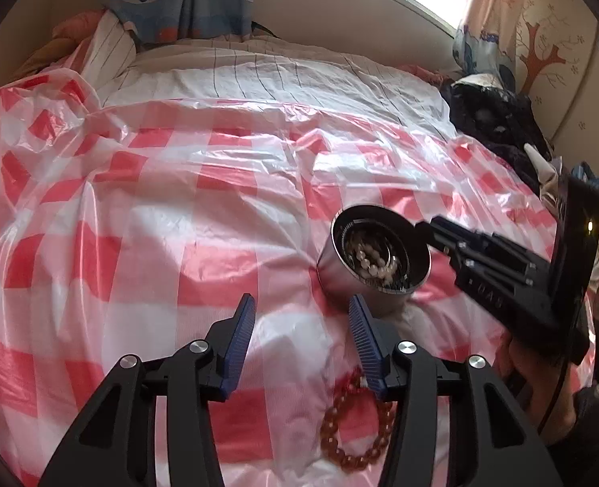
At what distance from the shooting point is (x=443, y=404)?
160 mm

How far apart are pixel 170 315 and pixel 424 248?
21.7cm

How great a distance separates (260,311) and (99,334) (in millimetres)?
116

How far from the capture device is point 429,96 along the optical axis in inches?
29.34

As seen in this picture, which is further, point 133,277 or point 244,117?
point 244,117

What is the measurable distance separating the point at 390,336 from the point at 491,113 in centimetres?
88.2

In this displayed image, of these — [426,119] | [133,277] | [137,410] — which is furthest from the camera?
[426,119]

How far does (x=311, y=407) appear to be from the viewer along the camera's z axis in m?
0.14

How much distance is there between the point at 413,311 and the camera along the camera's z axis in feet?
0.71

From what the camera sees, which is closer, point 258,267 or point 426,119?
point 258,267

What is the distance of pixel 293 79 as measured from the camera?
20.65 inches

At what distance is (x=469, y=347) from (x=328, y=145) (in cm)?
32.3

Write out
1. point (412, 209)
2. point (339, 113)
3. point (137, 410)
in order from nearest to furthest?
1. point (137, 410)
2. point (412, 209)
3. point (339, 113)

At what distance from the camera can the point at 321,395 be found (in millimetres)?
147

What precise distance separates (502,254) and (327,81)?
24.08 inches

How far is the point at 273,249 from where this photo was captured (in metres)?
0.20

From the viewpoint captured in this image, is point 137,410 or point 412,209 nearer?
point 137,410

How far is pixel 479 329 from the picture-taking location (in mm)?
209

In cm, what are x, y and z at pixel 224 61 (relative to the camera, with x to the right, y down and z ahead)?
(-19.5, -47.0, 49.1)

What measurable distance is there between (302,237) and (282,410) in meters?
0.15

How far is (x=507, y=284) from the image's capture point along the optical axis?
116 mm

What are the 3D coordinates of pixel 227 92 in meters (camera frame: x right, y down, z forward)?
(-0.147, -0.305, 0.418)

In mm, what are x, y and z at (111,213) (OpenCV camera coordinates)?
(-161, -25, 167)
